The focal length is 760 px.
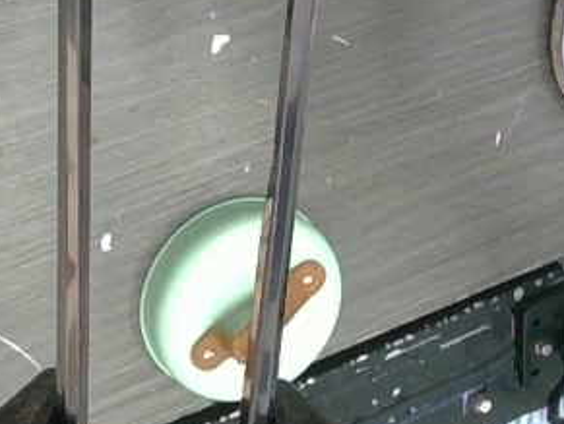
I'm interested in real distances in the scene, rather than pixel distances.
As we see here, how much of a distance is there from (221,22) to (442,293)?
0.222m

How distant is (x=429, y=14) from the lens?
0.413 m

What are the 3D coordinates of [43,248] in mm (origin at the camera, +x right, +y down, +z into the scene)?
(-112, 17, 346)

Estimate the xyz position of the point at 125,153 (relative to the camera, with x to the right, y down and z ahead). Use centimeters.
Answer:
(-7.3, -2.7, 35.3)

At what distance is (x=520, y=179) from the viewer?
1.577 feet

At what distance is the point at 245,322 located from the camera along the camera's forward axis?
378 mm

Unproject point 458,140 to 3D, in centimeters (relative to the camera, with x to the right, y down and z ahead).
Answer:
(9.6, -3.9, 44.8)

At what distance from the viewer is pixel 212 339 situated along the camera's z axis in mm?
373

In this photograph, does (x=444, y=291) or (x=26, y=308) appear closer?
(x=26, y=308)

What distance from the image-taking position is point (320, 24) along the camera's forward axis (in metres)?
0.384

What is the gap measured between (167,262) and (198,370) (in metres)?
0.058

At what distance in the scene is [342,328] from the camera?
449 mm

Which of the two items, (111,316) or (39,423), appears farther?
(111,316)

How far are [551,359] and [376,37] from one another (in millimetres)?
266

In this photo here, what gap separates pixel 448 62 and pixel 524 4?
0.175ft

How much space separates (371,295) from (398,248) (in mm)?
31

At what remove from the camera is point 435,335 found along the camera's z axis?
48.7 centimetres

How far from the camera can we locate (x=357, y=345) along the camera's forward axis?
463 millimetres

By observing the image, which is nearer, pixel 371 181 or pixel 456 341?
pixel 371 181

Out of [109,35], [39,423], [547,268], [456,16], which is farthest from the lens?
[547,268]

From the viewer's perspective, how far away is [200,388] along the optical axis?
0.386 metres

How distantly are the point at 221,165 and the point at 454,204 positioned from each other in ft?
0.504

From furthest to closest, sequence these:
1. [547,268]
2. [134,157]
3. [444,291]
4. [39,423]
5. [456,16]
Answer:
[547,268], [444,291], [456,16], [134,157], [39,423]
